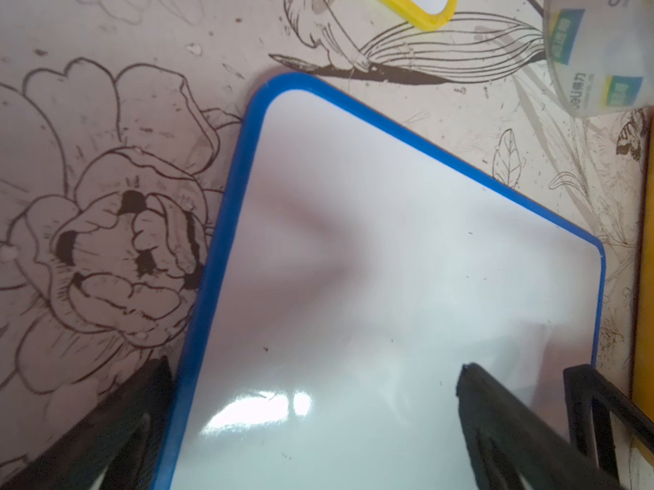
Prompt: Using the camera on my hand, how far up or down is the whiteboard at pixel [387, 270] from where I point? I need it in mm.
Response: up by 2 millimeters

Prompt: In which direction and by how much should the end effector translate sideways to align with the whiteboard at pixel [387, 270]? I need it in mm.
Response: right by 31 millimeters

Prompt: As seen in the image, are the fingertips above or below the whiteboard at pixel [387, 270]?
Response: below

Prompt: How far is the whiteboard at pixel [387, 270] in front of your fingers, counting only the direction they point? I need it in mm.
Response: 46 millimeters

